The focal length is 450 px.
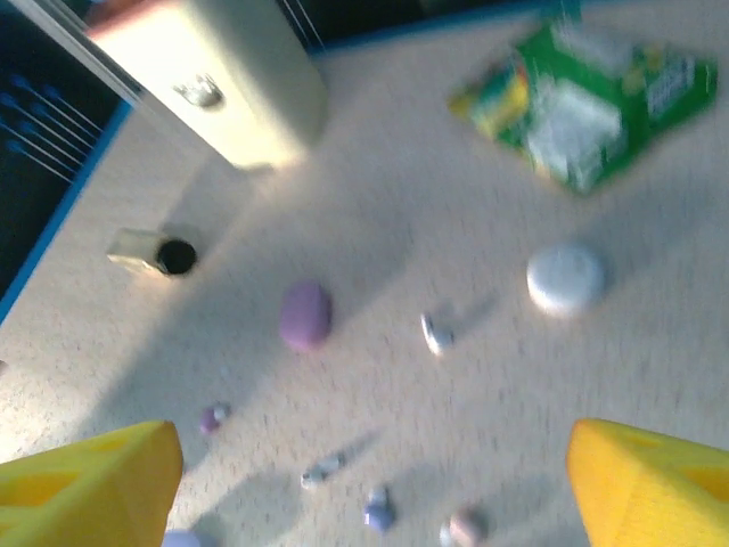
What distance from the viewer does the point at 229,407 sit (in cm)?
39.7

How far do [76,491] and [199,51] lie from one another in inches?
15.96

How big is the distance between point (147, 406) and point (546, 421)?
37.1 cm

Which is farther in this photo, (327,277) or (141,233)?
(141,233)

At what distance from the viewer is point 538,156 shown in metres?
0.36

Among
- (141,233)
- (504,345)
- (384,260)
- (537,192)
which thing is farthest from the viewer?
(141,233)

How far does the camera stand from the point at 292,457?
350 mm

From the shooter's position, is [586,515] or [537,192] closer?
[586,515]

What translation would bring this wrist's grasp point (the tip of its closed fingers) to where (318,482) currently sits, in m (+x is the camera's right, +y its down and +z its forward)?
(-0.037, 0.116, 0.234)

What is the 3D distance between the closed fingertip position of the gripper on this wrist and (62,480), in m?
0.06

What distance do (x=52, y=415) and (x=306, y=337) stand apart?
1.153 feet

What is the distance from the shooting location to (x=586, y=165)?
12.94 inches

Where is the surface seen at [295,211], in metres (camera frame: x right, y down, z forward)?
(-0.075, -0.071, 0.473)

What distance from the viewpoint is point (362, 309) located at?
1.253 ft

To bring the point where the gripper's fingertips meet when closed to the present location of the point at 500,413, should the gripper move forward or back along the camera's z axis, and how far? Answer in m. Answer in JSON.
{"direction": "forward", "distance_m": 0.204}

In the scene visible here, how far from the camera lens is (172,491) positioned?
9.2 centimetres

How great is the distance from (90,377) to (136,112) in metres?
0.48

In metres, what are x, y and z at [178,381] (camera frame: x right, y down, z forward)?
(-0.186, 0.102, 0.439)

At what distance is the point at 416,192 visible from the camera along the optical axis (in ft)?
1.36

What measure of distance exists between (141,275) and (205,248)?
0.10 meters

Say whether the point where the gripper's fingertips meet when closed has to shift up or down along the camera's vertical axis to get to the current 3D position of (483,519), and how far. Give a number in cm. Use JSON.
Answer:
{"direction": "down", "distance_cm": 11.5}

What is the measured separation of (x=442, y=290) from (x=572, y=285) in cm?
9.9

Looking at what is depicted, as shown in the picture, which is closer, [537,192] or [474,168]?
[537,192]

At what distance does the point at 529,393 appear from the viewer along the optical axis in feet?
0.97

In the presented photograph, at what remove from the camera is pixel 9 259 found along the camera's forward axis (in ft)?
2.31

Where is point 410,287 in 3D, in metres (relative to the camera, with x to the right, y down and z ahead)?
(0.037, 0.008, 0.370)

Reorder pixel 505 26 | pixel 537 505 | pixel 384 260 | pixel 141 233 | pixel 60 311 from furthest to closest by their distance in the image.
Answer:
pixel 60 311, pixel 141 233, pixel 505 26, pixel 384 260, pixel 537 505
